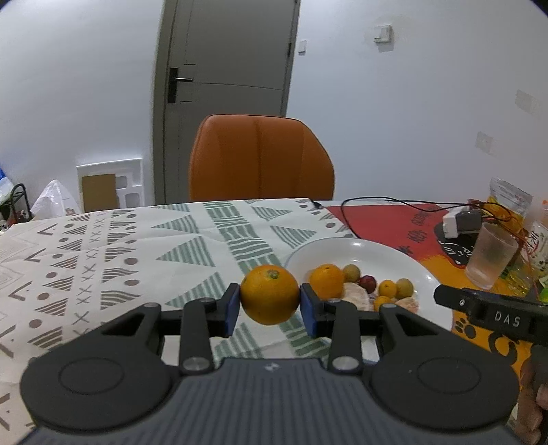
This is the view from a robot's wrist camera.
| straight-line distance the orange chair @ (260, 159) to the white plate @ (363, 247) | 20.9 inches. |
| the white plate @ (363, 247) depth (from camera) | 13.5 inches. |
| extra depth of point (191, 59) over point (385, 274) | 36.9 inches. |
